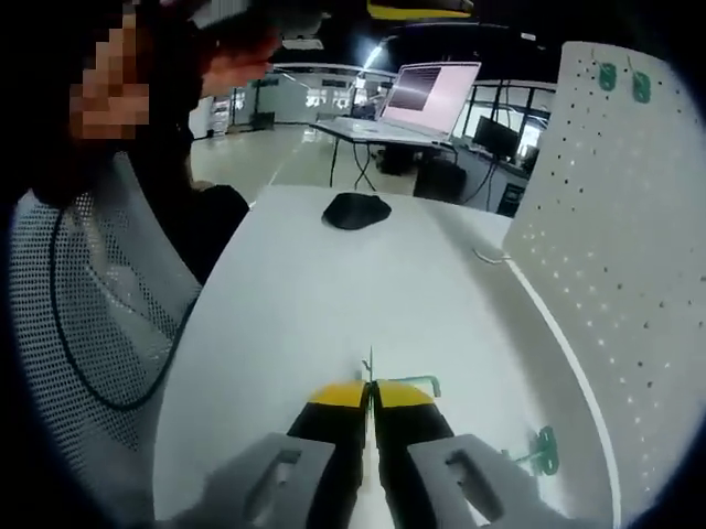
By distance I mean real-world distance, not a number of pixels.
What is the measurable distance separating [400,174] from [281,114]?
12.034 feet

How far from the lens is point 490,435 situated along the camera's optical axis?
121mm

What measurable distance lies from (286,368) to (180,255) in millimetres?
152

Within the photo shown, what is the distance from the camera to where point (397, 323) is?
0.641 feet

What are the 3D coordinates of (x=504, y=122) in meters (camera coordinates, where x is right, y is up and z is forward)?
(2.605, 2.811, 3.192)

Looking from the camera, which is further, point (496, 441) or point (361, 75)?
point (361, 75)

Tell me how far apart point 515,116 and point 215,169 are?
5366 millimetres

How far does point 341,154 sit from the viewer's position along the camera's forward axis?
3945 mm

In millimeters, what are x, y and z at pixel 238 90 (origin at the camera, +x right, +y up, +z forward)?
(-3265, 4585, 3911)

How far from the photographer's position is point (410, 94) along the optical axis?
0.544 meters

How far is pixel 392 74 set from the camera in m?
3.946

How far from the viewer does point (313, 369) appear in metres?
0.150

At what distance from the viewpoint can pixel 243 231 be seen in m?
0.264

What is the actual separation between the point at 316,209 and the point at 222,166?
3.758 meters

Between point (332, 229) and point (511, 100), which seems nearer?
point (332, 229)

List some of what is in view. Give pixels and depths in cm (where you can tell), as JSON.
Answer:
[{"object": "white table", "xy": [331, 298], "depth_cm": 20.6}, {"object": "thin metal hook", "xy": [370, 364], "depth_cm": 15.9}, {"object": "pegboard", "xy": [617, 254]}]

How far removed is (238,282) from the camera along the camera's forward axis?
199 mm

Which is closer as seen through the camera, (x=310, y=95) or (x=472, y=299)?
(x=472, y=299)
